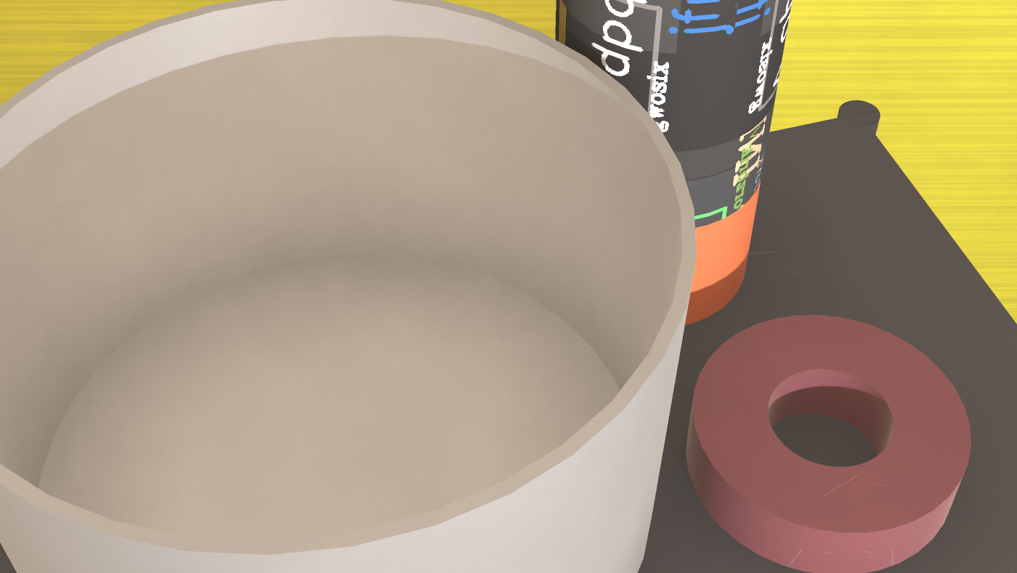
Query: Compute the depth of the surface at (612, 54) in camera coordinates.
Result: About 33.9 centimetres
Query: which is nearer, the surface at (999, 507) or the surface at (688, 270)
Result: The surface at (688, 270)
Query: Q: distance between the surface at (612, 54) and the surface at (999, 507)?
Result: About 15.5 centimetres
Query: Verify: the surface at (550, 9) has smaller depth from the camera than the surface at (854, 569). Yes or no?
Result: No
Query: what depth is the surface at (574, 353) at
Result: About 39.4 centimetres
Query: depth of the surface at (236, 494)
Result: About 36.1 centimetres
